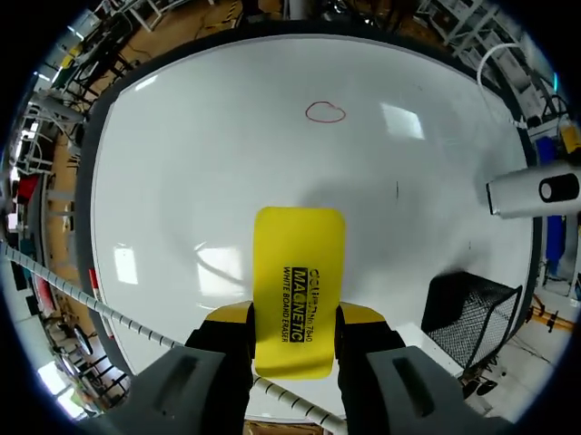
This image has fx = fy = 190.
The estimated depth of the eraser at (297, 288) from the camera is 3.6 in.
Of the surface at (387, 137) and the surface at (272, 349), the one nearer the lens is the surface at (272, 349).
The distance from the camera to the surface at (349, 115) is 6.8 in.
Looking through the camera, the surface at (201, 294) is about 6.9 in away.
The surface at (384, 107) lies at roughly 6.8 in from the camera.
The surface at (349, 115) and the eraser at (297, 288) are 6.9 in apart.
Along the camera's viewing axis, the surface at (428, 307) is 6.5 in out.
Along the camera's viewing axis, the surface at (171, 147) is 7.1 in out.
